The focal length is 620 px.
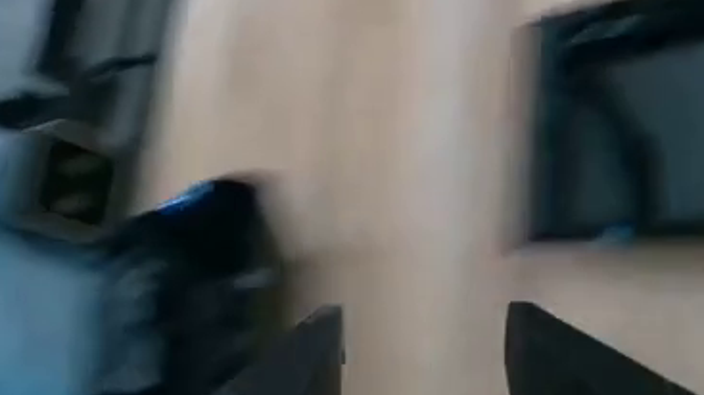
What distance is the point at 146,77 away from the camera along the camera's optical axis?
31.0 centimetres

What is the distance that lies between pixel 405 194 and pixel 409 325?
0.135 ft

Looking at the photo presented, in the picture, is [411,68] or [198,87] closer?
[411,68]

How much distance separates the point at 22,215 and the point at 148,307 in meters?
0.063

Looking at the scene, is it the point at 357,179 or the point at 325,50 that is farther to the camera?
the point at 325,50

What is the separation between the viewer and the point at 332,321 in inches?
3.82

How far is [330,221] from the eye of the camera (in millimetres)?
209

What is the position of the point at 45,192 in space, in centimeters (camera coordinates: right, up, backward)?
(-11.8, 0.2, -23.8)

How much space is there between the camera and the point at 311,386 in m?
0.074

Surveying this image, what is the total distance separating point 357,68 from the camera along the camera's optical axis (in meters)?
0.226

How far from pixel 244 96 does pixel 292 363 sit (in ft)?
0.652

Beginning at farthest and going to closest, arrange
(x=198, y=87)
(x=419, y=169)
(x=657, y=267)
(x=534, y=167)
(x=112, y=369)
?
(x=198, y=87) → (x=112, y=369) → (x=419, y=169) → (x=534, y=167) → (x=657, y=267)

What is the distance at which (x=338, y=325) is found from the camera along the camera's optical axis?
98 millimetres

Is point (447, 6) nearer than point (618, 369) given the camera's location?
No

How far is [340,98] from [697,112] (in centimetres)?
12.0

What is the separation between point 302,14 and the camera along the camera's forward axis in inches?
10.17

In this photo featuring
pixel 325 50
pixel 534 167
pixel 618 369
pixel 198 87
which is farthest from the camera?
pixel 198 87

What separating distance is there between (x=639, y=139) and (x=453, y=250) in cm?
5.7

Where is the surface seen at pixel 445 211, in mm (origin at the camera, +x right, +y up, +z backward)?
(28, -4, -182)

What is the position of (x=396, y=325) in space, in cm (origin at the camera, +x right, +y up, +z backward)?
(1.3, -3.7, -17.9)

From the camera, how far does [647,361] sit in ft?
0.444

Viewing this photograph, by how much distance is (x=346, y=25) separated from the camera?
0.782 feet

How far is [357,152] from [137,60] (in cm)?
16.2
